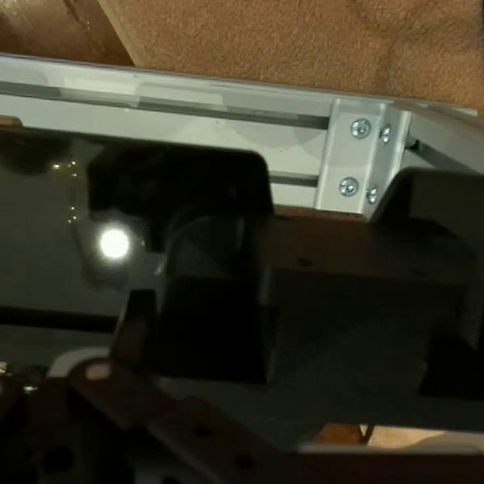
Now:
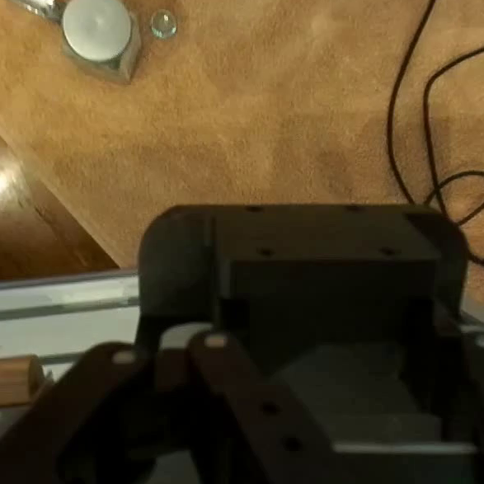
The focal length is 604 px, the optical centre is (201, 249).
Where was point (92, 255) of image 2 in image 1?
[106, 42]
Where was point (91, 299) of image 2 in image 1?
[96, 91]
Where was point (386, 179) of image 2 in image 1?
[471, 26]
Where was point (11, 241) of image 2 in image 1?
[11, 2]
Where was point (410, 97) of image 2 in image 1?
out of view
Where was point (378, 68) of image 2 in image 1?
out of view
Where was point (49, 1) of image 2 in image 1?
out of view
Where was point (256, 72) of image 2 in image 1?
out of view
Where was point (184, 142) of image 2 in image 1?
out of view
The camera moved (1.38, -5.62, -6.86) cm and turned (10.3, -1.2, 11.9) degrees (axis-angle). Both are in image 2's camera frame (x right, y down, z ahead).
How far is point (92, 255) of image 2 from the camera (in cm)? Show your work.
Same point in image 1: (106, 42)
Lens distortion: small
With the camera's turn undone = (106, 42) rotated by (-10.3, 1.2, -11.9) degrees = (95, 179)
Disparity in y = 179 − 255 = -76 px
Pixels from centre = 179 − 249 = -70 px
Depth = (focal length × move down − pixels from centre × move ahead) ÷ disparity = (604 × (-5.62) − (-70) × (-6.86)) ÷ (-76) = (-3394.48 − 480.2) ÷ (-76) = -3874.68 ÷ (-76) = 51.0 cm
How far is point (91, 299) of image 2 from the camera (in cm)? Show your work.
Same point in image 1: (96, 91)
Lens distortion: small
With the camera's turn undone = (96, 91) rotated by (-10.3, 1.2, -11.9) degrees = (93, 225)
Disparity in y = 225 − 299 = -74 px
Pixels from centre = 225 − 249 = -24 px
Depth = (focal length × move down − pixels from centre × move ahead) ÷ disparity = (604 × (-5.62) − (-24) × (-6.86)) ÷ (-74) = (-3394.48 − 164.64) ÷ (-74) = -3559.12 ÷ (-74) = 48.1 cm
